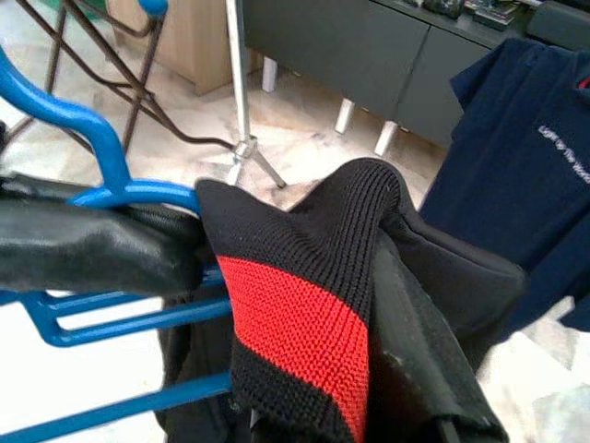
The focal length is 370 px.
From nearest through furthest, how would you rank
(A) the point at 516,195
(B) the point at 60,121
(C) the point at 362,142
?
(B) the point at 60,121 → (A) the point at 516,195 → (C) the point at 362,142

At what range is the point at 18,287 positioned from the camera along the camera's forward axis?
11.2 cm

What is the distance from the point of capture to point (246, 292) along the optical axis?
6.6cm

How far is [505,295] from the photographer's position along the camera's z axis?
13.8 cm

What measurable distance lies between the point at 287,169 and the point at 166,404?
1.213 metres

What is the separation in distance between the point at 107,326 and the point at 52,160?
51.38 inches

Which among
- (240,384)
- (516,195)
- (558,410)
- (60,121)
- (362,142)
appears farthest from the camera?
(362,142)

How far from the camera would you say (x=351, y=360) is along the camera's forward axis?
0.060 m

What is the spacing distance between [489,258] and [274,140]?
1.336m

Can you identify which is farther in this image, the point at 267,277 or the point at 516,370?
the point at 516,370

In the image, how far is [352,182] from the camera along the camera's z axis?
0.082m

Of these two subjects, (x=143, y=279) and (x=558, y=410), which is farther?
(x=558, y=410)

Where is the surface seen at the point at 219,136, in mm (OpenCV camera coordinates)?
(-286, -302, 1394)

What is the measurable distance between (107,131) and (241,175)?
116.6cm

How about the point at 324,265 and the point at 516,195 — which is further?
the point at 516,195

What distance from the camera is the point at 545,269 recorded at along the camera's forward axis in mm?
557

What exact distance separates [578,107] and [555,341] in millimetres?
821

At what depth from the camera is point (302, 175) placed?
1314mm

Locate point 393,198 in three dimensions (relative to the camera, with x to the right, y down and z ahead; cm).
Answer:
(2.2, -0.4, 8.6)

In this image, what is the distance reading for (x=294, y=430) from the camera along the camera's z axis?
0.060 metres

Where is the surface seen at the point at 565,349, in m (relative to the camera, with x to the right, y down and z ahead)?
(0.751, 0.369, 1.031)

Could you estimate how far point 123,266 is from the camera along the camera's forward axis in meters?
0.115

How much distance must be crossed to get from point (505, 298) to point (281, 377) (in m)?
0.113
